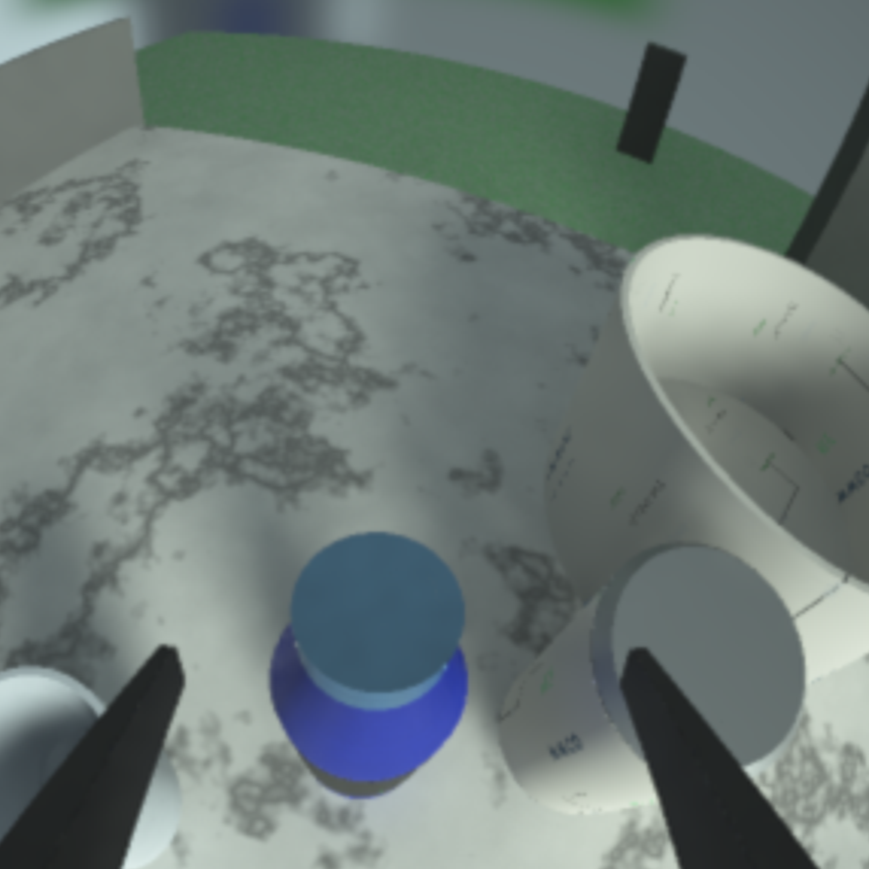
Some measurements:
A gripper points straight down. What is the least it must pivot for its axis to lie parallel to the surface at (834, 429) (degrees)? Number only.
0

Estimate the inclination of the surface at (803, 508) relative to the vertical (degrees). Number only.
90

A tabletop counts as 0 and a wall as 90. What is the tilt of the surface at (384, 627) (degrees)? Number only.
0

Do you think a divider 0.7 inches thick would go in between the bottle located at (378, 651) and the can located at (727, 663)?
Yes

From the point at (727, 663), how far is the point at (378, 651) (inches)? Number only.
4.1

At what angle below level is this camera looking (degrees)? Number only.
50

